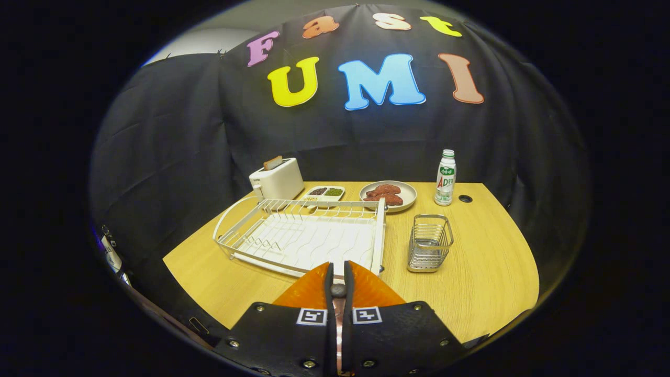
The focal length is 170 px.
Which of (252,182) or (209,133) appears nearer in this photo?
(252,182)

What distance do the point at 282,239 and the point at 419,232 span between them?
0.354 metres

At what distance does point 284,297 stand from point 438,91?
781 mm

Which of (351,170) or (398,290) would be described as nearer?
(398,290)

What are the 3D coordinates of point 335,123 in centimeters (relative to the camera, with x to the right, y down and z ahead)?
(-1.9, -35.9, 69.1)

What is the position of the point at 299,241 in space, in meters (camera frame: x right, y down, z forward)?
(-0.106, 0.138, 0.423)

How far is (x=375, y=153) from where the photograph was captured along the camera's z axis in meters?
0.696

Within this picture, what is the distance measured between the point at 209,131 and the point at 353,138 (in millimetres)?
827

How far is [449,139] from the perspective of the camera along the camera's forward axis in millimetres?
551

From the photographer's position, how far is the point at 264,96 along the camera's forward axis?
0.696m

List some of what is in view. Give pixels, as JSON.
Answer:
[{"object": "pale wood-grain table", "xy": [487, 262]}]

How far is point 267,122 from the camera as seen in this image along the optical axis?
30.50 inches

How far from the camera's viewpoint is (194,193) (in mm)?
704

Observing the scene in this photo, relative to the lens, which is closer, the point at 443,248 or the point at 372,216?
the point at 443,248

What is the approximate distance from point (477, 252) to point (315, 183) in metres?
0.744

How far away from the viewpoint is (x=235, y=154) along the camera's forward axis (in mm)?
891

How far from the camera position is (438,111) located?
20.09 inches

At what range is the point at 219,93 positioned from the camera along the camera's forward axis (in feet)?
2.263
